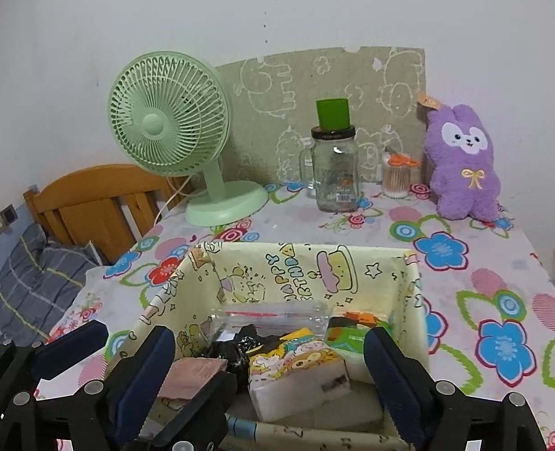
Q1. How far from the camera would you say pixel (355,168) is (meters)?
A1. Somewhere near 0.424m.

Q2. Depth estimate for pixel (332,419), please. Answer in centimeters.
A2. I'd estimate 14.9cm.

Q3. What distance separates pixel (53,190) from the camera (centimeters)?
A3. 81.8cm, roughly.

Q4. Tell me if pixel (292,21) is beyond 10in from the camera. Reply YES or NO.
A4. YES

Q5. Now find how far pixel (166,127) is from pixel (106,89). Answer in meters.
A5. It's about 0.437m.

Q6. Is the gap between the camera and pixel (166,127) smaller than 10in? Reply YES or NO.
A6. NO

